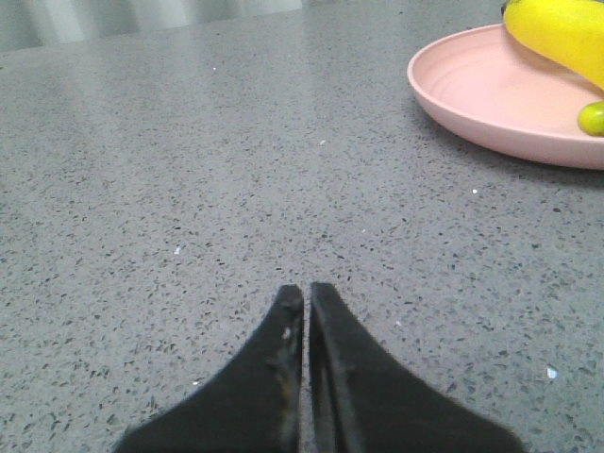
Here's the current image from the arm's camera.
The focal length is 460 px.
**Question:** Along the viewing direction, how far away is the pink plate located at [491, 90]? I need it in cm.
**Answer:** 31.9

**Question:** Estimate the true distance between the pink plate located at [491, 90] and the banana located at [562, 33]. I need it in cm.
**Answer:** 5.1

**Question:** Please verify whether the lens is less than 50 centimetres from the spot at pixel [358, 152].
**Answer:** Yes

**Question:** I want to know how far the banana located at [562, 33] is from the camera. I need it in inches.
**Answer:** 11.6

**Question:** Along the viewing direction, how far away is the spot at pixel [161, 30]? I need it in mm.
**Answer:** 610

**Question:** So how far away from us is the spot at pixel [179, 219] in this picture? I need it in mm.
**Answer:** 240

